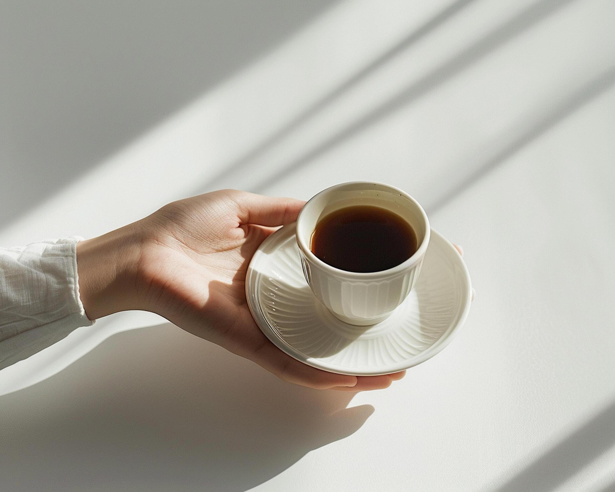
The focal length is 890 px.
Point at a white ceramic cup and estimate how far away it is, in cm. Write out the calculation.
Position in the image: (357, 285)
Edge pixels: (358, 324), (363, 181)
Size in the image = √((363 − 358)² + (324 − 181)²) = 143 px
True size ≈ 8.5 cm
Depth = focal length × true size ÷ size in the image = 890 × 8.5 ÷ 143 = 52.9 cm
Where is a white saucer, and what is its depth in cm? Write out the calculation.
Position in the image: (352, 341)
Edge pixels: (249, 304), (465, 319)
Size in the image = √((465 − 249)² + (319 − 304)²) = 217 px
True size ≈ 13.5 cm
Depth = focal length × true size ÷ size in the image = 890 × 13.5 ÷ 217 = 55.4 cm
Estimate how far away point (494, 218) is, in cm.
64.9
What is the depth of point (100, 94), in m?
0.771
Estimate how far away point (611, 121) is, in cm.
71.2
